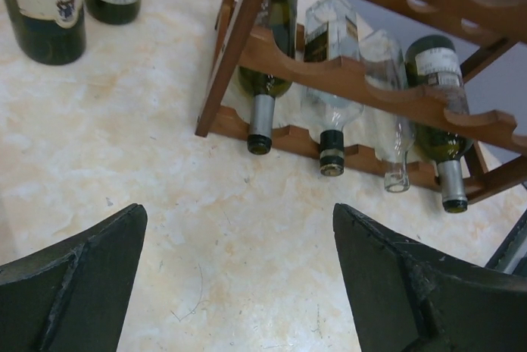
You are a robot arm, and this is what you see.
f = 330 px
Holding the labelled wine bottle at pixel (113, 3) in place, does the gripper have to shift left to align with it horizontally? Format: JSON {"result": true}
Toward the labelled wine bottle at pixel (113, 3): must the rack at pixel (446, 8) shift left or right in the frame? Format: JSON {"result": "left"}
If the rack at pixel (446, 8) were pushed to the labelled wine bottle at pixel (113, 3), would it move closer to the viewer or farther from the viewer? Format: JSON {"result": "farther"}
